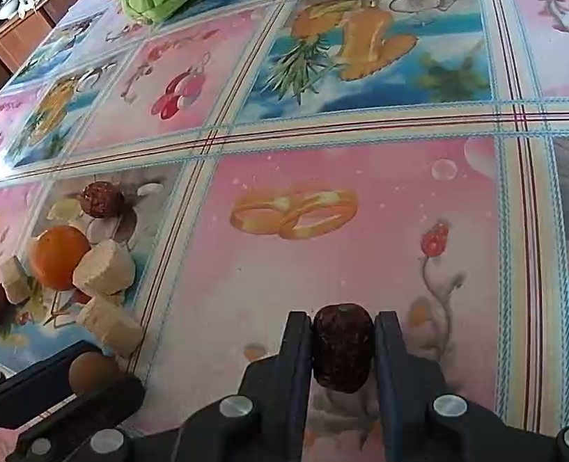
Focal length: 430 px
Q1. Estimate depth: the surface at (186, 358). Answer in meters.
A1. 0.151

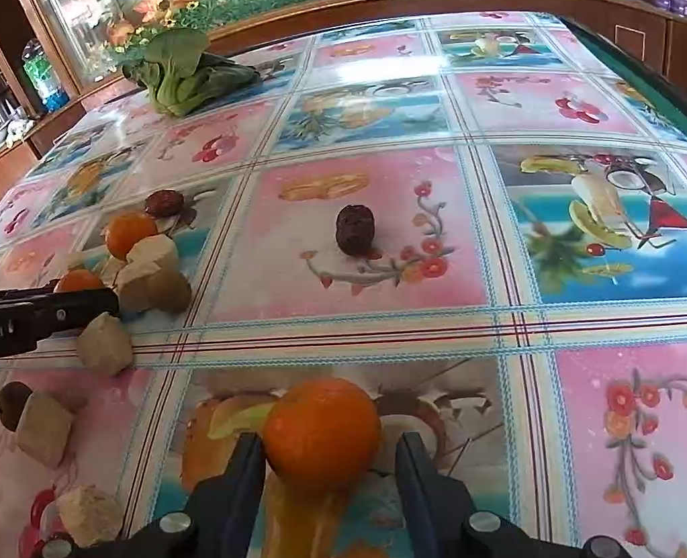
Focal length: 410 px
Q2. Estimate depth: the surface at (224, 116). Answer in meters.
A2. 0.372

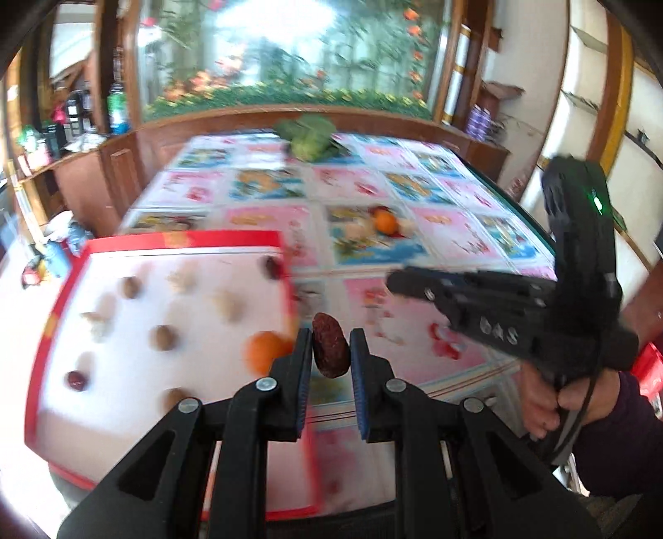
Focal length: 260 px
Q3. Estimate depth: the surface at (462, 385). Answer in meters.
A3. 0.189

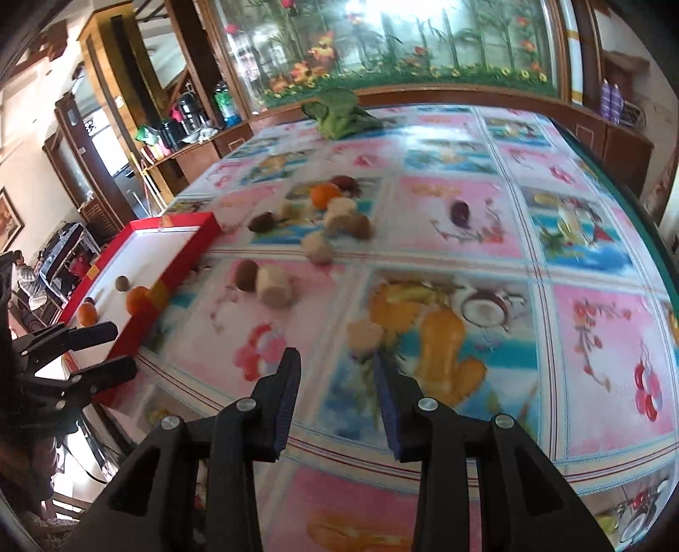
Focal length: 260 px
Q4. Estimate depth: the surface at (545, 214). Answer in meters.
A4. 0.192

